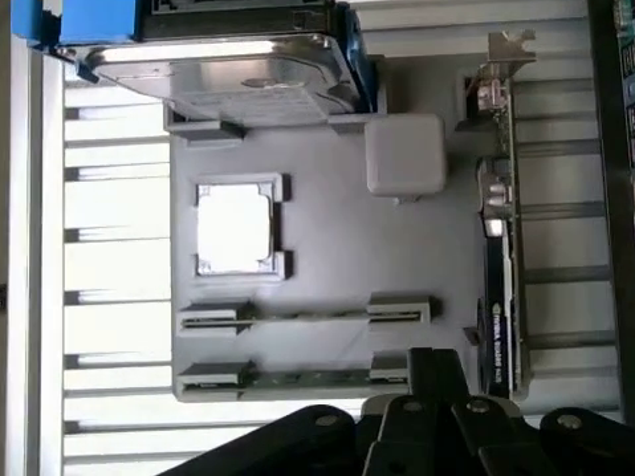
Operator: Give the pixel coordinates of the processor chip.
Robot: column 236, row 230
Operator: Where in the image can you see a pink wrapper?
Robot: Not in the image
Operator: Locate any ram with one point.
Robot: column 301, row 379
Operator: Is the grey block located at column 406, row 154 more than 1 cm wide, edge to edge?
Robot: Yes
